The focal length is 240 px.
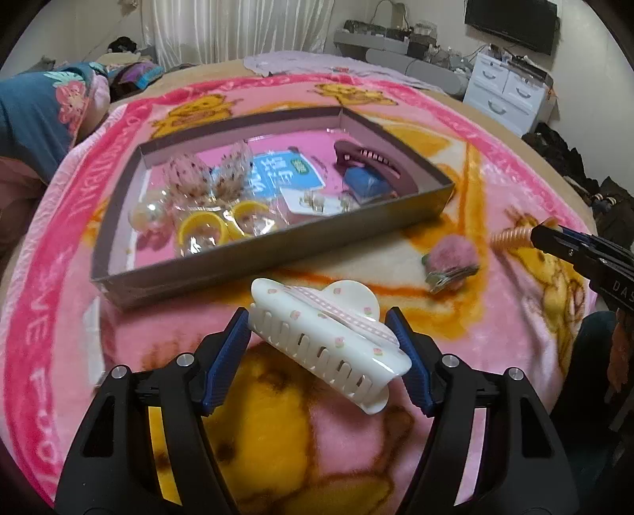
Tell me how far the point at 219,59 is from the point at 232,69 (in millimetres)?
1612

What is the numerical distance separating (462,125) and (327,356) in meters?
0.619

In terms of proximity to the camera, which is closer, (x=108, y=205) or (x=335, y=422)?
(x=335, y=422)

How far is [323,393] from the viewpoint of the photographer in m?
0.114

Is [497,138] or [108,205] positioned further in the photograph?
[497,138]

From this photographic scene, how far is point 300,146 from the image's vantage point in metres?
0.291

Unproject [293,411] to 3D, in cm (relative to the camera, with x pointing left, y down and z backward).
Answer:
(1.2, 8.3, -10.7)

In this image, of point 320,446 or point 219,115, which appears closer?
point 320,446

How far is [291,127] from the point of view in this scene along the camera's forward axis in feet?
1.040

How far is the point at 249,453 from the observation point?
0.294 feet

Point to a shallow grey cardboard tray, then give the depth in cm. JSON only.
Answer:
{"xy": [277, 254], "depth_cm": 15.9}

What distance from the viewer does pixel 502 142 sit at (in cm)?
44.6

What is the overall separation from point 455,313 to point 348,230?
9.9cm

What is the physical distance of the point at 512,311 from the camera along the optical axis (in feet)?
0.496

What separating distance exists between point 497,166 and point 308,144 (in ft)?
1.172

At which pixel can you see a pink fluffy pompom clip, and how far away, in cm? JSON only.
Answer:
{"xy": [454, 260], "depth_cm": 14.8}

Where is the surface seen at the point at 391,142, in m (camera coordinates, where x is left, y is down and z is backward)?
(-0.090, -0.131, -0.263)

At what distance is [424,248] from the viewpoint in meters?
0.192

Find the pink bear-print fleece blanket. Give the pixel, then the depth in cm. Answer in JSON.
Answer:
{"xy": [515, 190], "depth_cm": 29.7}

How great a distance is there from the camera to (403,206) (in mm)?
179
